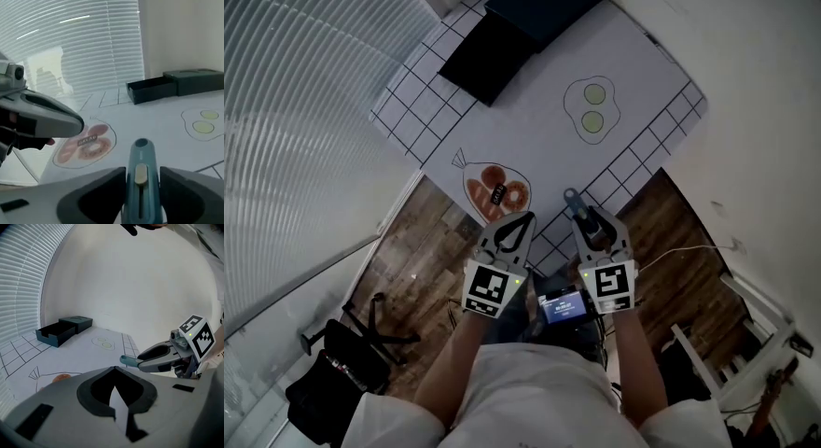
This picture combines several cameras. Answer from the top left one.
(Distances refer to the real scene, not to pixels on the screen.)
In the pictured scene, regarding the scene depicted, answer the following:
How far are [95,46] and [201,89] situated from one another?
1.695ft

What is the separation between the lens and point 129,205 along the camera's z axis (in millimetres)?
77

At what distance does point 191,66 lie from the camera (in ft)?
1.628

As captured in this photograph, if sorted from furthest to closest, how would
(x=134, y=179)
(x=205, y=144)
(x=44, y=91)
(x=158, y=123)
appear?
(x=44, y=91), (x=158, y=123), (x=205, y=144), (x=134, y=179)

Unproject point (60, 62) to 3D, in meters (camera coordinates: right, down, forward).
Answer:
(-0.279, -0.257, 0.593)

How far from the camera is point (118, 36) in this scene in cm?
51.9

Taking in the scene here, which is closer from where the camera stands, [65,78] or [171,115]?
[171,115]

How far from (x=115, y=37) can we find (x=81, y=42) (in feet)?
0.557

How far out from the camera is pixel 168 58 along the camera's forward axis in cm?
49.8

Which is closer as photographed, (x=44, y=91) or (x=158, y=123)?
(x=158, y=123)

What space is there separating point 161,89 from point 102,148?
257 millimetres

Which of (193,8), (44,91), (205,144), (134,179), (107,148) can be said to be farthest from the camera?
(44,91)

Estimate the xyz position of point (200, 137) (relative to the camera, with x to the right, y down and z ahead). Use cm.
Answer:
(16.0, 4.9, 17.1)

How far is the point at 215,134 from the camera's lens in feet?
0.531

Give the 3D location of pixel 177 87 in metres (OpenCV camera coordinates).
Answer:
(0.213, -0.081, 0.338)

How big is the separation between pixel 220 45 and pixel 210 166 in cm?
48.1

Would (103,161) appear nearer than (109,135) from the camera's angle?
Yes

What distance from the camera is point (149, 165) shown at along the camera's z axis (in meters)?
0.103

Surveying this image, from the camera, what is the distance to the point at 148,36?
1.556ft

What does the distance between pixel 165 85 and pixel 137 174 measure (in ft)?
1.039

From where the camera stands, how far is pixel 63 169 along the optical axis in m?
0.200

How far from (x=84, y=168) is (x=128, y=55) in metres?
0.537

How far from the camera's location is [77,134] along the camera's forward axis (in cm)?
15.4
